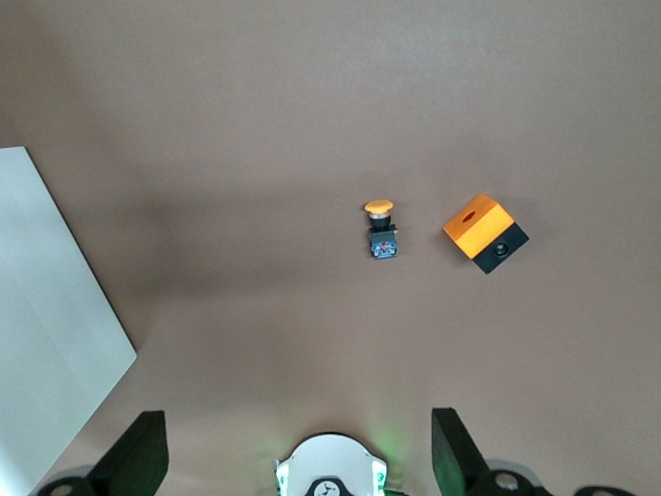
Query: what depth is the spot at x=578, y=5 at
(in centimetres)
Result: 54.9 cm.
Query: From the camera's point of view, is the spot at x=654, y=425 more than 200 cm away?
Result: Nope.
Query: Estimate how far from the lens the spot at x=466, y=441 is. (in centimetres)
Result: 12.4 cm.
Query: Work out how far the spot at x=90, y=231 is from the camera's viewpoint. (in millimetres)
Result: 654 mm.
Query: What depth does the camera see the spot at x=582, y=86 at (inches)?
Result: 22.7 in.
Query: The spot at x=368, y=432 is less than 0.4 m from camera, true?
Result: Nope.
